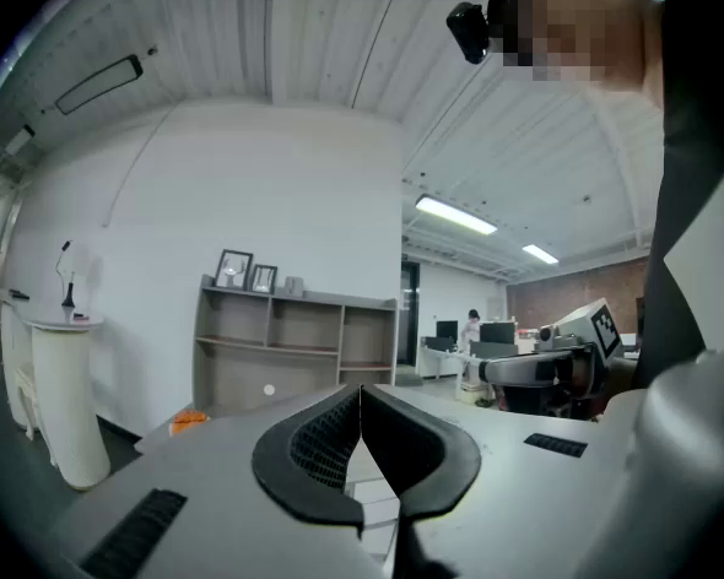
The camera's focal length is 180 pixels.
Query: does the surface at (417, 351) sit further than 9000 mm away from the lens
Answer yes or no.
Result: No
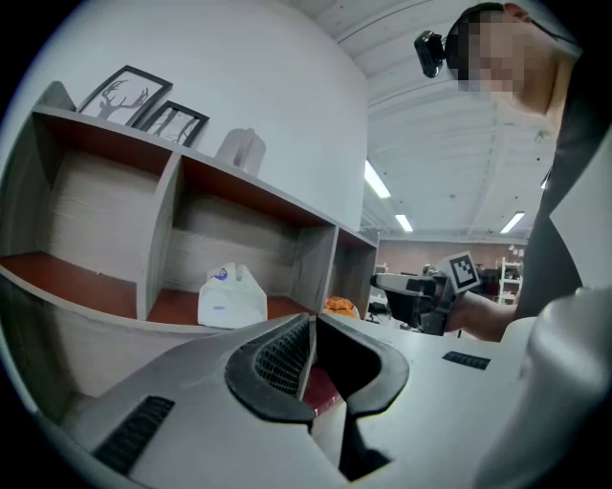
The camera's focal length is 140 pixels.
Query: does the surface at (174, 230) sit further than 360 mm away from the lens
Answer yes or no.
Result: No
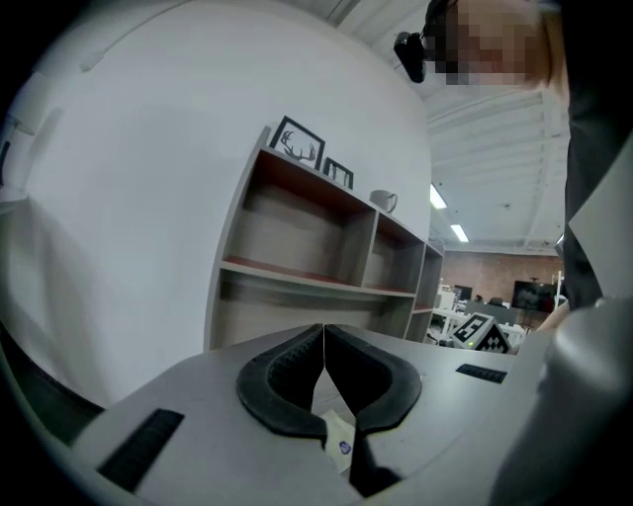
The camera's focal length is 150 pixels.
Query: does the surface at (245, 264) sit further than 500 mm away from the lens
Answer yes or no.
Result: No
